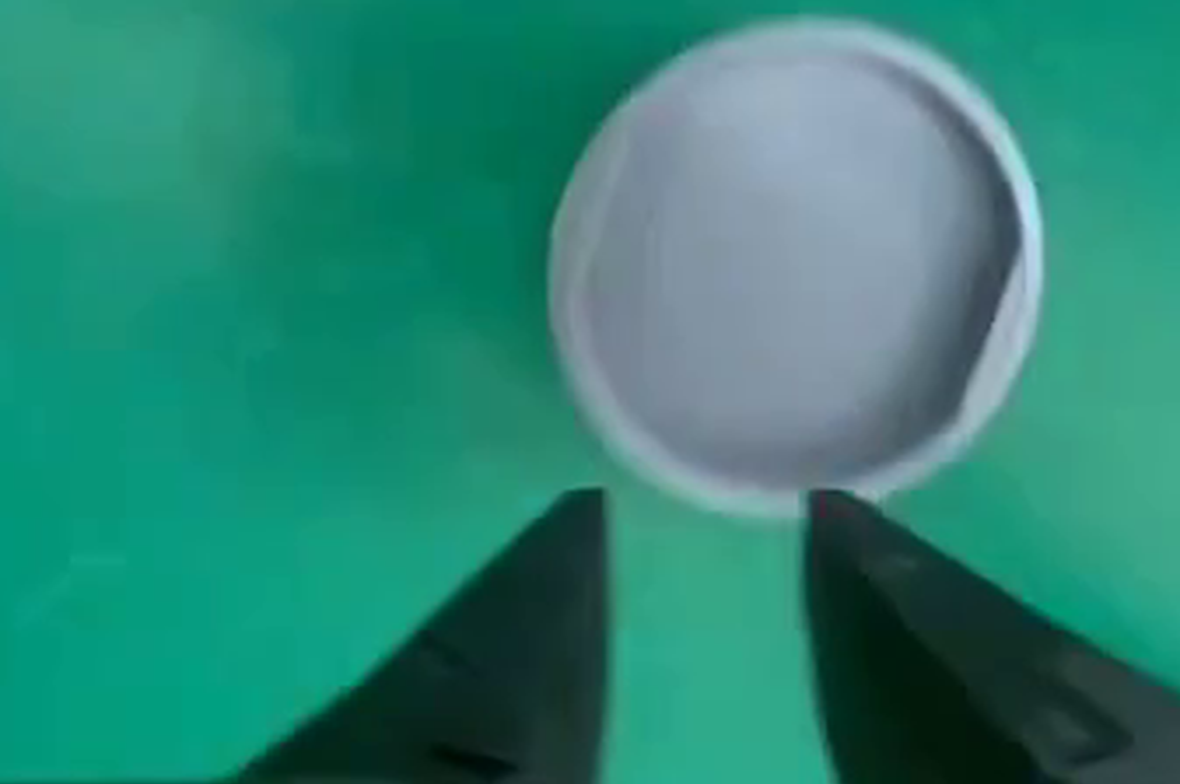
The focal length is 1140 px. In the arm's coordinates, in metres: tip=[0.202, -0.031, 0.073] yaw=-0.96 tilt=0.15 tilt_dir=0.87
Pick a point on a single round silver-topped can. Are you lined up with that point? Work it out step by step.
Single round silver-topped can: at (803, 313)
Where the gripper would land: (710, 402)
Offset right in the picture ≈ 0.013 m
Offset up in the picture ≈ 0.014 m
Picture right, in the arm's axes = (cos(yaw), sin(yaw)) = (cos(-0.96), sin(-0.96)) = (0.574, -0.819)
Picture up, in the arm's axes = (-sin(yaw), cos(yaw)) = (0.819, 0.574)
Move = offset right * picture right + offset up * picture up = 0.013 * (0.574, -0.819) + 0.014 * (0.819, 0.574) = (0.019, -0.003) m
Target = tip + move = (0.202, -0.031) + (0.019, -0.003) = (0.221, -0.034) m
Length of the move = sqrt(0.019^2 + (-0.003)^2) = 0.019 m
Lined up (within 0.02 m)? 0.019 < 0.02, so yes
